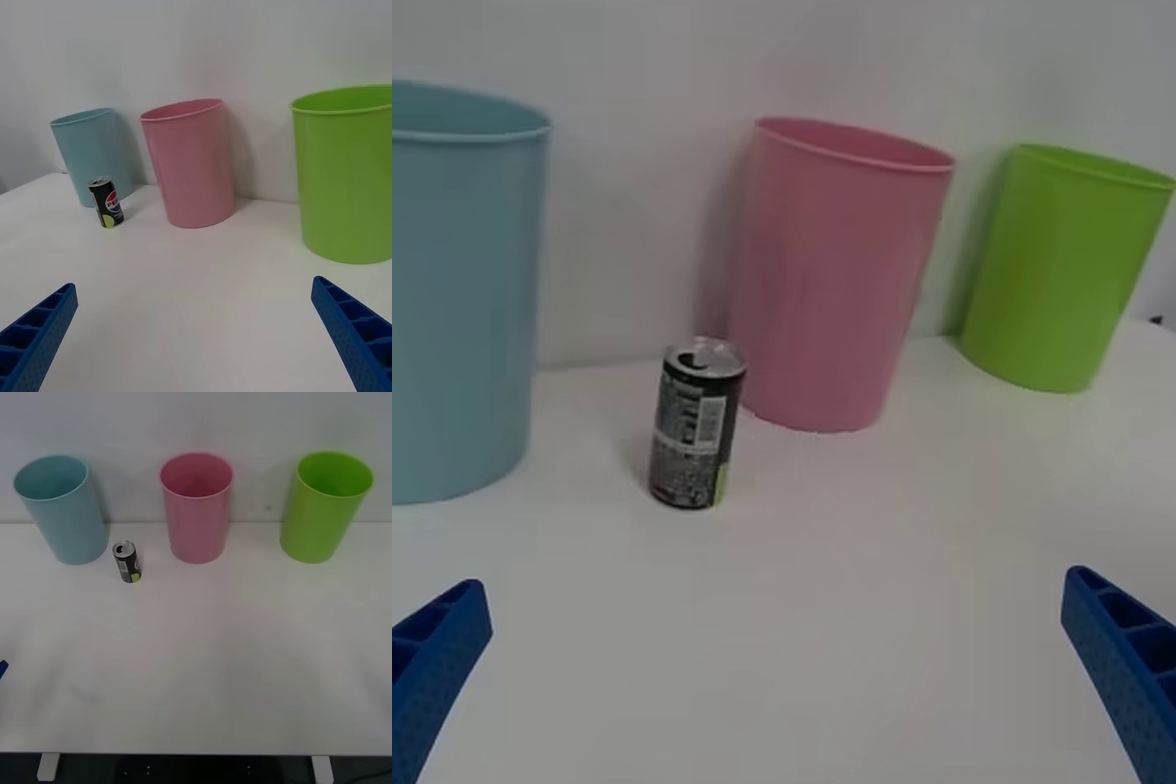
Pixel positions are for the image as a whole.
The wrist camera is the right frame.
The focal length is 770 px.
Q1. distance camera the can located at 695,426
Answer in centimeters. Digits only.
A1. 47.2

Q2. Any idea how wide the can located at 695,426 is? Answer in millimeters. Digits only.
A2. 49

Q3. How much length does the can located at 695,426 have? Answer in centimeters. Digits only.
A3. 11.1

